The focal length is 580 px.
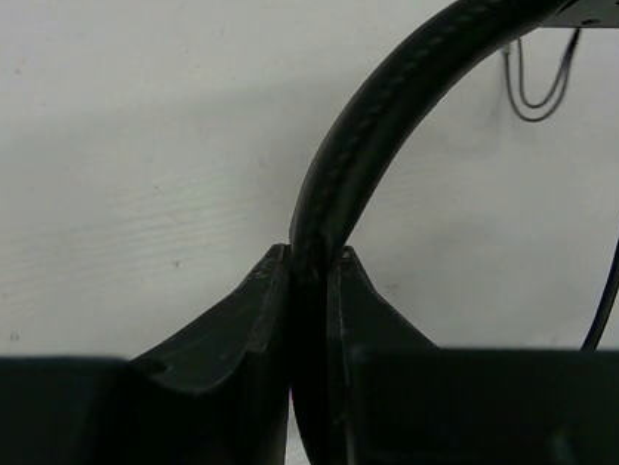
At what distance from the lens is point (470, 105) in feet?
1.304

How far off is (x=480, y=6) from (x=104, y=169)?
255mm

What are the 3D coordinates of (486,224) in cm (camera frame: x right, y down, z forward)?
(11.9, -0.6, 38.3)

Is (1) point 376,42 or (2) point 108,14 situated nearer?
(2) point 108,14

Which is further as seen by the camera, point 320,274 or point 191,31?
point 191,31

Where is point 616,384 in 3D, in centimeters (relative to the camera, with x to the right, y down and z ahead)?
(1.8, 0.9, 3.3)

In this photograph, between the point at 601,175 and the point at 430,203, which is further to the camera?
the point at 601,175

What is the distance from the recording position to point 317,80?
0.369 m

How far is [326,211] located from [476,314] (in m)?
0.273

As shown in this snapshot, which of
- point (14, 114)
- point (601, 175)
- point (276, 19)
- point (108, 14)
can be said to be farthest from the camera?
point (601, 175)

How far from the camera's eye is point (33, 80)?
0.322 metres

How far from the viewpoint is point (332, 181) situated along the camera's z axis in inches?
4.84

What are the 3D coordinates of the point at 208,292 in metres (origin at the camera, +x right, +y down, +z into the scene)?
(-0.056, 0.033, 0.327)

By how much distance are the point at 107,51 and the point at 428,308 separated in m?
0.247

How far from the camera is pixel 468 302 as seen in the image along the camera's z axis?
0.369 metres

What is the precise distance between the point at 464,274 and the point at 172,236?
0.183m

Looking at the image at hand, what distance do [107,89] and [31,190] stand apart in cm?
7.0

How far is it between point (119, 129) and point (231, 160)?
0.066m

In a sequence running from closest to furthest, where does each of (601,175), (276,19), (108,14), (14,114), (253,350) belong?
1. (253,350)
2. (14,114)
3. (108,14)
4. (276,19)
5. (601,175)

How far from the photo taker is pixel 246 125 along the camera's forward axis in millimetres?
351

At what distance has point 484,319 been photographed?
1.215 feet

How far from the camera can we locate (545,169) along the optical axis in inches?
15.93

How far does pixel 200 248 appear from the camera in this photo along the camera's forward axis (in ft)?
1.084
